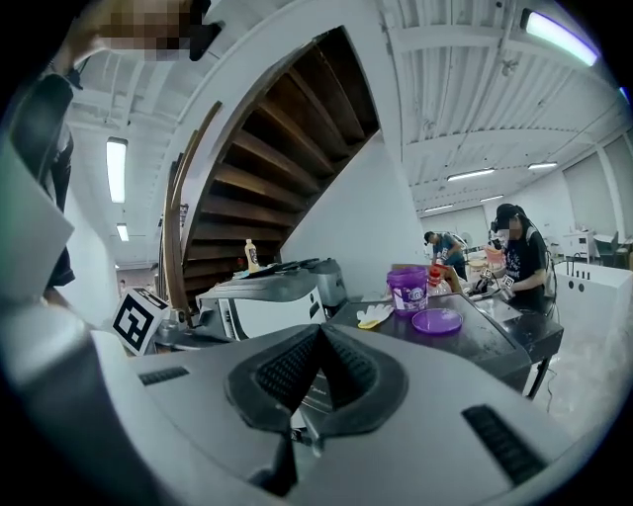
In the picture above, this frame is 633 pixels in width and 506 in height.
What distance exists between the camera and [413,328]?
403 mm

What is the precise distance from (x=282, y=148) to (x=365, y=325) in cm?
138.8

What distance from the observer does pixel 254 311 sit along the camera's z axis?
57.7 cm

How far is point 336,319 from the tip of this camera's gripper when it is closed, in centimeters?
56.0

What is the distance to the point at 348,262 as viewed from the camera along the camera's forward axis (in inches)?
67.45

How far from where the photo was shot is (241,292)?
24.31 inches

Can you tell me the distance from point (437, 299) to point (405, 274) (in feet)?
0.806

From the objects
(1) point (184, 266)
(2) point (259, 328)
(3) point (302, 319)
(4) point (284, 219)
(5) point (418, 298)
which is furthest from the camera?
(4) point (284, 219)

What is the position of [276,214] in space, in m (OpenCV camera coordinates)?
(-0.512, -0.421, 1.671)

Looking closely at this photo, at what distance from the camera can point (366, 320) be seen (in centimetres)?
51.8

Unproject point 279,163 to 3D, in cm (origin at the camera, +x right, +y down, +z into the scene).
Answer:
(-34.4, -73.3, 112.4)

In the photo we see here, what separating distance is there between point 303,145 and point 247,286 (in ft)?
3.882

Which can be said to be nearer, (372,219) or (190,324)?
(190,324)

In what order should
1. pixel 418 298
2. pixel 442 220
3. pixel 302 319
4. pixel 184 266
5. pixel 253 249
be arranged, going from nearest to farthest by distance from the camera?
pixel 418 298, pixel 302 319, pixel 253 249, pixel 184 266, pixel 442 220

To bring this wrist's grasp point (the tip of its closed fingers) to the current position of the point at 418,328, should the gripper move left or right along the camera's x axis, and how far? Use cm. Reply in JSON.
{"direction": "right", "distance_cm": 30.9}

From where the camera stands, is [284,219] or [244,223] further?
[284,219]

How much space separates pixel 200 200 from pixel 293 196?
99.1 centimetres

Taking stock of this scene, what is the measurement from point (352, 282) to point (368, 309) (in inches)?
42.80

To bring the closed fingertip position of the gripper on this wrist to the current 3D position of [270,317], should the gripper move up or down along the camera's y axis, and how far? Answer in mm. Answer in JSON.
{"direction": "down", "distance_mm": 223}

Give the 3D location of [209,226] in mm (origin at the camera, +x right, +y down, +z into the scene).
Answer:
(-1018, -223, 1176)

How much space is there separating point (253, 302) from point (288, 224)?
4.526 ft

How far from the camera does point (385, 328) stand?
455 millimetres

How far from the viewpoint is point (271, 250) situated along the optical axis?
7.011 ft

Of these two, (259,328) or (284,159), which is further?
(284,159)

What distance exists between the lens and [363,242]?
5.367ft

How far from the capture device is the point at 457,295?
1.730ft

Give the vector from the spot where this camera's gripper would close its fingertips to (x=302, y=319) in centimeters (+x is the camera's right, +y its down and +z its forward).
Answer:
(-7.8, 26.4, 54.6)
